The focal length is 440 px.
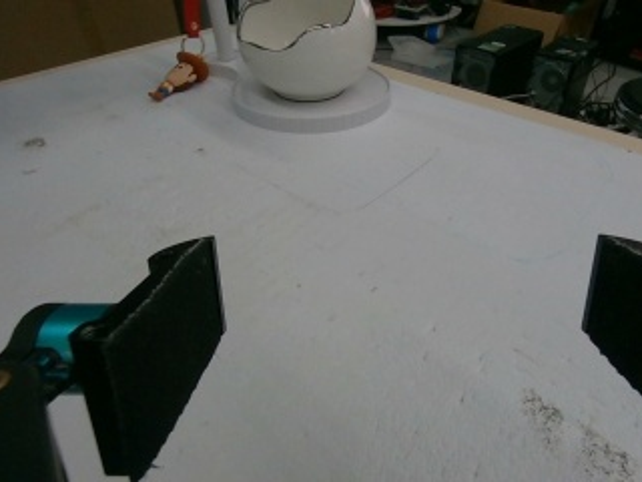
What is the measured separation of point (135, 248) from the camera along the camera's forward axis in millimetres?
292

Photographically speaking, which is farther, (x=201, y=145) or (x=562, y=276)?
(x=201, y=145)

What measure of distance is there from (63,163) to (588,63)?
1.702 meters

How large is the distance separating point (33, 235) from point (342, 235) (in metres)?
0.208

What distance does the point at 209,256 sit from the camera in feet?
0.312

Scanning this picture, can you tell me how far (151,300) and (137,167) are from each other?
331mm

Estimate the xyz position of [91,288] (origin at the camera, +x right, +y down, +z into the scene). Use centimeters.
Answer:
(-13.4, 2.8, 26.5)

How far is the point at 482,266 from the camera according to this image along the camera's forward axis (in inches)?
10.40

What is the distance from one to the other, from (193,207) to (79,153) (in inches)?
5.85

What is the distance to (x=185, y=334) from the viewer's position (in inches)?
3.22

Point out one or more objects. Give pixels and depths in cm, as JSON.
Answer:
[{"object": "white eggshell-shaped bowl", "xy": [303, 47], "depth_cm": 37.1}]

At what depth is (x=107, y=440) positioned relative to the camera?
2.52 inches

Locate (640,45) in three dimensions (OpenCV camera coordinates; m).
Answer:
(1.645, -1.008, 2.101)

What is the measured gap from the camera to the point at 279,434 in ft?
0.624

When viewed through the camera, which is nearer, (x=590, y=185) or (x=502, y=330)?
(x=502, y=330)

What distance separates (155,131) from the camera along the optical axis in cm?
42.4

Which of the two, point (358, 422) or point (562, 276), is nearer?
point (358, 422)

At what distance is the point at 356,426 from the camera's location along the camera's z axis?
0.627ft
